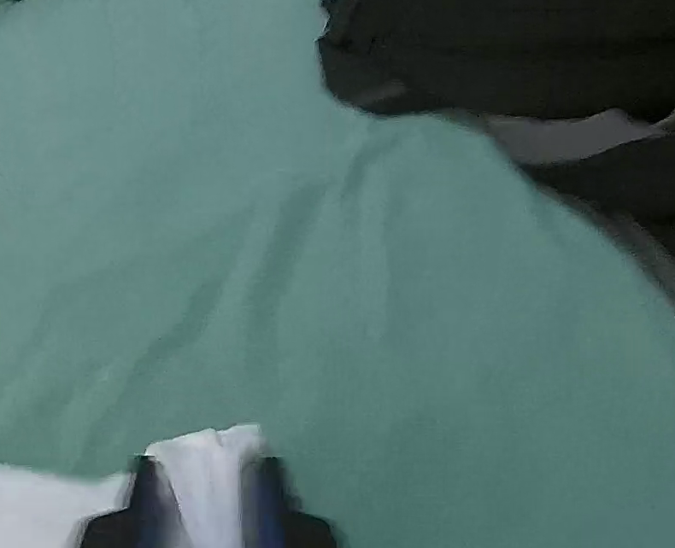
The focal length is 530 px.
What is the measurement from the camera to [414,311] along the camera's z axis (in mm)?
177

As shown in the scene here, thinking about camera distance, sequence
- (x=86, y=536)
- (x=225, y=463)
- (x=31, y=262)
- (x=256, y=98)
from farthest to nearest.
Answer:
(x=256, y=98) → (x=31, y=262) → (x=225, y=463) → (x=86, y=536)

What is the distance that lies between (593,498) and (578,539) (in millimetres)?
13

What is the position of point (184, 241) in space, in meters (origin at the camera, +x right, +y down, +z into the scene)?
(-0.062, -0.014, 0.210)

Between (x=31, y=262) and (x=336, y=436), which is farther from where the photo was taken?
(x=31, y=262)

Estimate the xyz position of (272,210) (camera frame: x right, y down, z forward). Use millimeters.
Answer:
(-27, -27, 218)

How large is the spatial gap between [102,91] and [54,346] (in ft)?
0.75

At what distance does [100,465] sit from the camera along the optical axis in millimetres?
142

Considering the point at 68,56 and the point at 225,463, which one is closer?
the point at 225,463

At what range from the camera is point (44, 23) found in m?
0.52

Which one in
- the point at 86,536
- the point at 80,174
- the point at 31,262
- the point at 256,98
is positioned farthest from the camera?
the point at 256,98

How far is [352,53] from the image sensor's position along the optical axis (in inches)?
11.07

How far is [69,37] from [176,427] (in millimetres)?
470

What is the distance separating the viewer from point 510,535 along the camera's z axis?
0.12 metres

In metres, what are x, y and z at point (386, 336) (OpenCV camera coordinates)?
(0.016, 0.020, 0.171)

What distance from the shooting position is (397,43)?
256mm

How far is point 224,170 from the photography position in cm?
24.3

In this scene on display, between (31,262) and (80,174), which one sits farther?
(80,174)

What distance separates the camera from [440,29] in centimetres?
23.6

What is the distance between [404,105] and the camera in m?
0.26

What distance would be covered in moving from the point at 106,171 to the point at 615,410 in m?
0.25

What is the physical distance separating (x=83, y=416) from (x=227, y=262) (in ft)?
0.26

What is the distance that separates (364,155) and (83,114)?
19.5cm
